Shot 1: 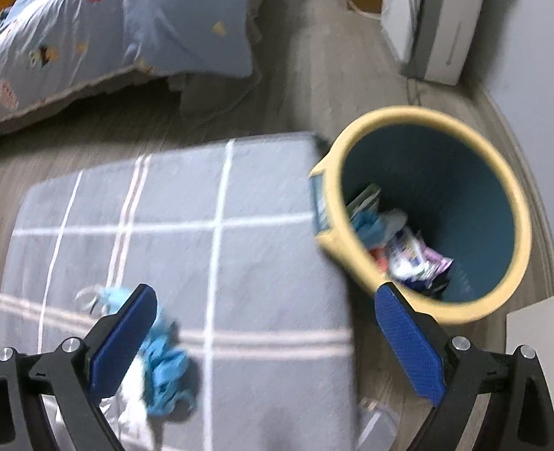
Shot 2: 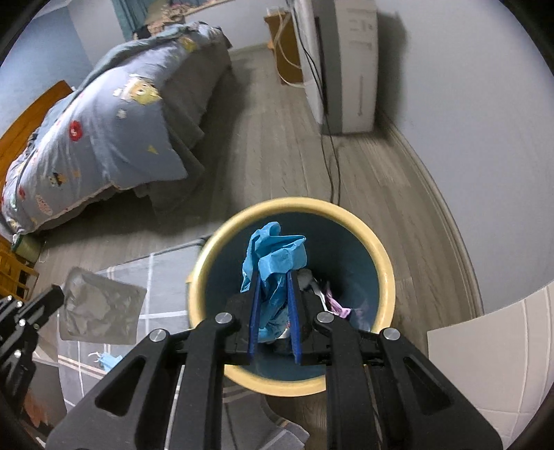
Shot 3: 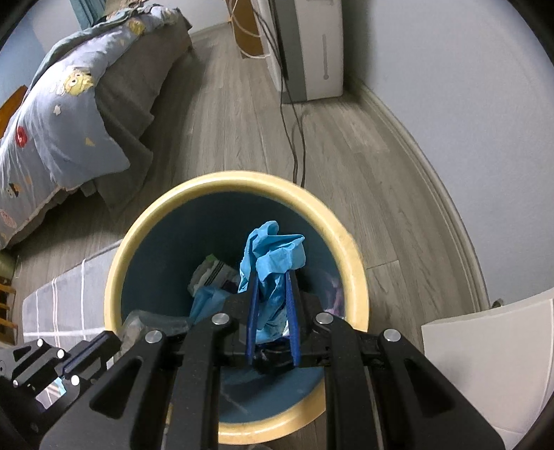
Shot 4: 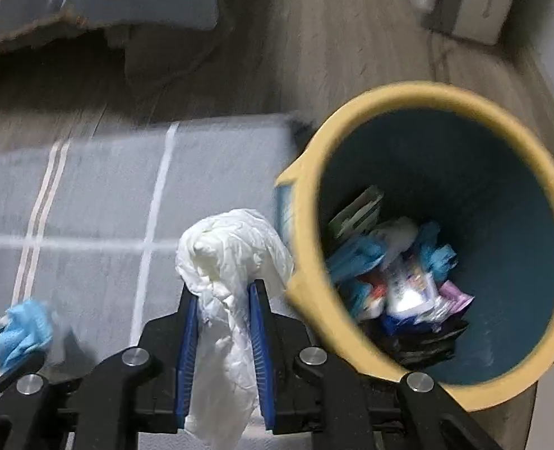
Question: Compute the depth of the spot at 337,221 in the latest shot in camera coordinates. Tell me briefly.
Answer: Depth: 36.4 cm.

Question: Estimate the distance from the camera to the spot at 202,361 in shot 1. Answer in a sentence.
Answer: The depth is 22.6 cm.

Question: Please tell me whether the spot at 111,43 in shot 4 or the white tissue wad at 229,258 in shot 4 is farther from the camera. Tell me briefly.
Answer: Farther: the spot at 111,43 in shot 4

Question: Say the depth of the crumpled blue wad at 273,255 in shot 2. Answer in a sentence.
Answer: That's 11.8 cm.

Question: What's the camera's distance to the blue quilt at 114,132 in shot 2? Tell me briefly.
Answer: Roughly 41.6 cm from the viewpoint.

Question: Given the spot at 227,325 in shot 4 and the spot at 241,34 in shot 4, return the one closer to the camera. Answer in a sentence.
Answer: The spot at 227,325 in shot 4 is in front.

